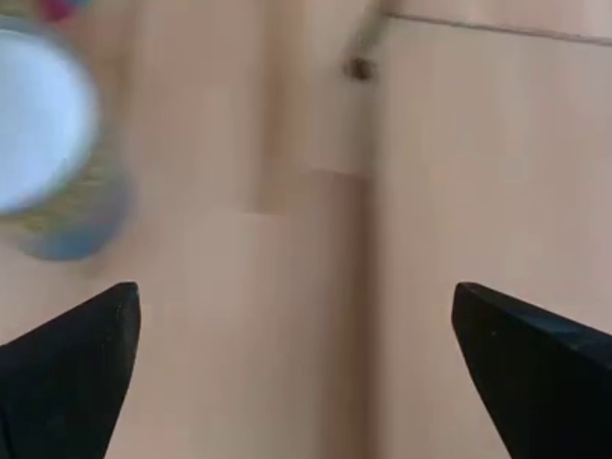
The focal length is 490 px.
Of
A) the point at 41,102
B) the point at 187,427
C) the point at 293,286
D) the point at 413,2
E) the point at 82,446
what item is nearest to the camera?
the point at 82,446

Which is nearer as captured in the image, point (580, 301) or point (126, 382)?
point (126, 382)

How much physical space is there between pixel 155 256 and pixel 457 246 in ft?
0.470

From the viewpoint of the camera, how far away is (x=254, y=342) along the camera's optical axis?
0.797ft

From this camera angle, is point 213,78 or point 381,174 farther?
point 213,78

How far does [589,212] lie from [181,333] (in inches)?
8.02

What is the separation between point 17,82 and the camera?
0.492 feet

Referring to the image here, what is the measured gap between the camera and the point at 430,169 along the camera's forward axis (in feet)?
0.761

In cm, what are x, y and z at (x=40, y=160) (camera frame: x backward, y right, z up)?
(-14.6, -8.4, 2.2)

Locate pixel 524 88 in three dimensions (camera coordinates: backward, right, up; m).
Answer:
(-0.250, 0.107, 0.069)

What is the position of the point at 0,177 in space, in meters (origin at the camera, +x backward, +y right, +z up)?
(-0.143, -0.094, 0.016)

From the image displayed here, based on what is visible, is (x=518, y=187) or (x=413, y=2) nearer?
(x=518, y=187)

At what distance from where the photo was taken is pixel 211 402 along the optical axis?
233 mm

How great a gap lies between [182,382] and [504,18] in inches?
11.22

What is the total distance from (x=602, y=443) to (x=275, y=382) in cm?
17.9

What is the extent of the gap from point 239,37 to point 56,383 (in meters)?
0.246

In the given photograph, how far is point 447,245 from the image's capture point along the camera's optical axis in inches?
8.94

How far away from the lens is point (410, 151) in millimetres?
232

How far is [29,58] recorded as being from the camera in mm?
152

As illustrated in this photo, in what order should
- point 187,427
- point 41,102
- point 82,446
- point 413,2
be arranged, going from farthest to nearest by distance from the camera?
point 413,2 > point 187,427 > point 41,102 > point 82,446

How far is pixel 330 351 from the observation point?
0.820 ft

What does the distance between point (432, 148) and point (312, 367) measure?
0.394 feet

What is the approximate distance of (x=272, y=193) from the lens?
26.0 cm
